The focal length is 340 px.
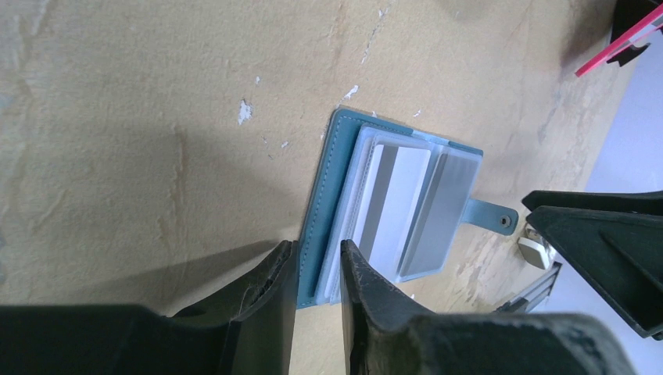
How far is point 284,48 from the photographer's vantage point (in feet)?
0.408

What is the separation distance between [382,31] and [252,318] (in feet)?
0.451

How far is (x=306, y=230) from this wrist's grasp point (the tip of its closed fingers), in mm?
17

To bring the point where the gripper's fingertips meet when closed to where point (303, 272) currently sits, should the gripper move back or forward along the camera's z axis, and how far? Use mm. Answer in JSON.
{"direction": "forward", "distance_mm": 21}

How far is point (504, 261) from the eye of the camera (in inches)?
16.65

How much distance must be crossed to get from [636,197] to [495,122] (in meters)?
0.103

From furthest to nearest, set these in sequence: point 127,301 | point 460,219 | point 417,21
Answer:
point 460,219
point 417,21
point 127,301

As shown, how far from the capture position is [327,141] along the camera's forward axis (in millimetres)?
154

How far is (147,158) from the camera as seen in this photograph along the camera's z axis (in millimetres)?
106

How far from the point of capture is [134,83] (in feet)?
0.317

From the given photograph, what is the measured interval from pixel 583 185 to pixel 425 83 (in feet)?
1.916

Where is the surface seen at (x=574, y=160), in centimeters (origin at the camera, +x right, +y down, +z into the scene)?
(35.2, -4.5, 49.3)

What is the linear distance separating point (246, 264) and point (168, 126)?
2.66 inches

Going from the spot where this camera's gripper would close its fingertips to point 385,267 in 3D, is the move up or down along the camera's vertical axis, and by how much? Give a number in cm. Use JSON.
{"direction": "down", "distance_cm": 2.3}

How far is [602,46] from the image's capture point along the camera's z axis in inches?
15.42

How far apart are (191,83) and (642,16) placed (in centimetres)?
48.5

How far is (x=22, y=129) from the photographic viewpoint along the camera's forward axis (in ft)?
0.275

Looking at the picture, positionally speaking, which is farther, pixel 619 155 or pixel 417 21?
pixel 619 155

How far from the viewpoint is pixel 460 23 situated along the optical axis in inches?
7.59

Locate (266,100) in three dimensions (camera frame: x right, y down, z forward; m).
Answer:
(-0.027, -0.034, 0.127)

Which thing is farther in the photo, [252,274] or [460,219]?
[460,219]

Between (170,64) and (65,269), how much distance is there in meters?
0.070

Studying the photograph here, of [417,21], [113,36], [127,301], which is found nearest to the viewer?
[113,36]

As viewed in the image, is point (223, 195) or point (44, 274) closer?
point (44, 274)

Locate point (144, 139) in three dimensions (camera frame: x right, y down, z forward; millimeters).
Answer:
(-60, -16, 103)

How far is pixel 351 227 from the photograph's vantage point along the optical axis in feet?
0.569

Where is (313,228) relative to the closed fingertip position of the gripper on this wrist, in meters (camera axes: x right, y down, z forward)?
(-0.004, -0.007, 0.015)
